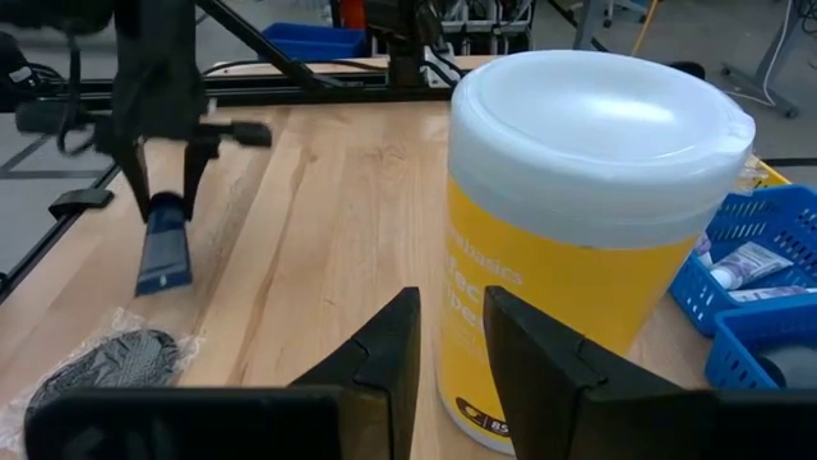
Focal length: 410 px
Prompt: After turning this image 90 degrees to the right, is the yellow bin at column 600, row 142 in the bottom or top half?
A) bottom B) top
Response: A

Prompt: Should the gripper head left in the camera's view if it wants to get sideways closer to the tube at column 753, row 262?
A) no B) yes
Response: A

